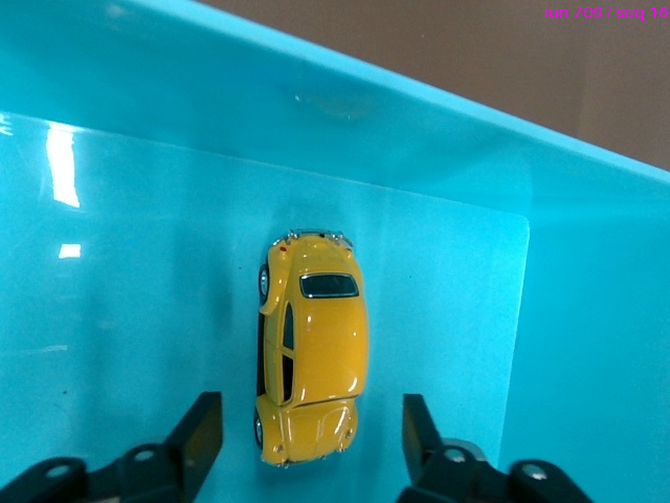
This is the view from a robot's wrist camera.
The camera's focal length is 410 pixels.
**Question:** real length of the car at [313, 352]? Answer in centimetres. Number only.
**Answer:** 10.2

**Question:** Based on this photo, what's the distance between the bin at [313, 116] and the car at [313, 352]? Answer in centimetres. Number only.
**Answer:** 9.2

